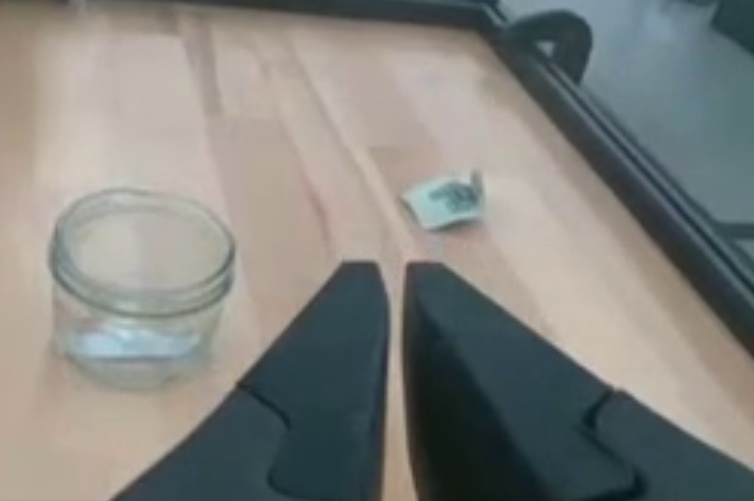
Query: Judging by the image, how wide do you think the jar is, in cm? Return JSON.
Result: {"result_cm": 6.6}
Query: distance from camera to the jar, in cm? Return JSON.
Result: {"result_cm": 39.4}
